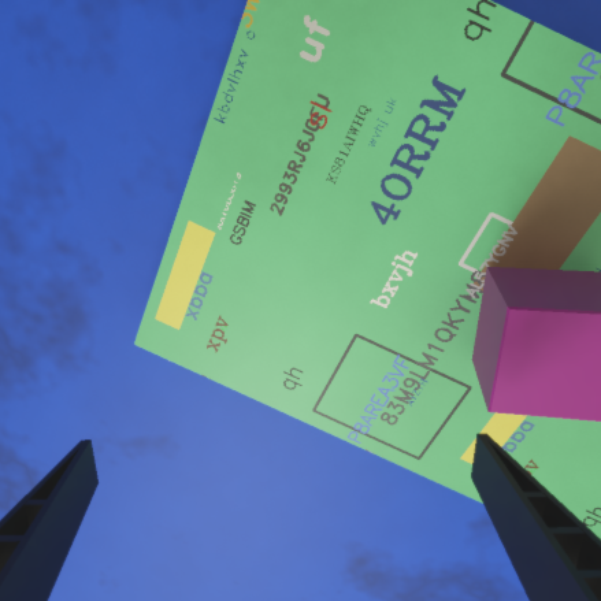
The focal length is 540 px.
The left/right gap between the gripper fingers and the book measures 3.9 cm right.
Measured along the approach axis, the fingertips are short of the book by 5.6 cm.
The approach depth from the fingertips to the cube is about 1.7 cm.
